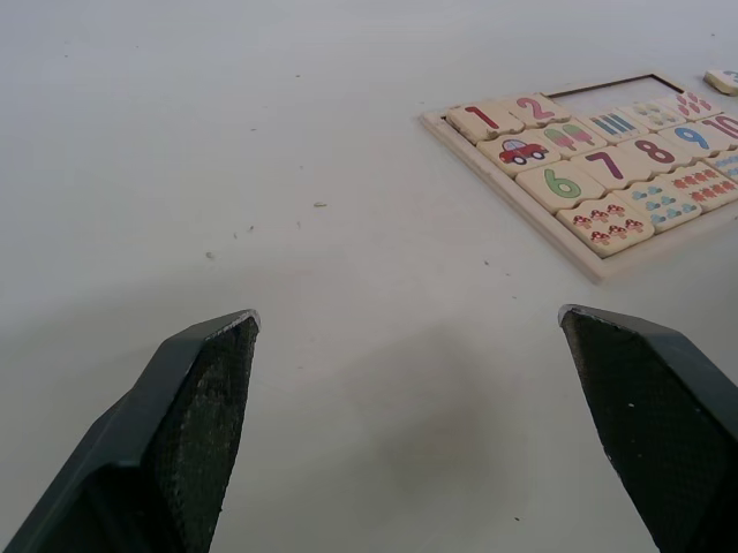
Work out which of the spot at pixel (413, 523) and the spot at pixel (619, 275) is closer to the camera.
the spot at pixel (413, 523)

Compare the depth of the spot at pixel (477, 421) and the spot at pixel (567, 86); which is closer to the camera?
the spot at pixel (477, 421)

What's the z-distance of the spot at pixel (710, 198) from the camera?
~215 mm

What's the z-distance of the spot at pixel (439, 459) from the camera?
~121 mm

Where along the depth axis is the spot at pixel (731, 169), counting from the camera?
~233 mm

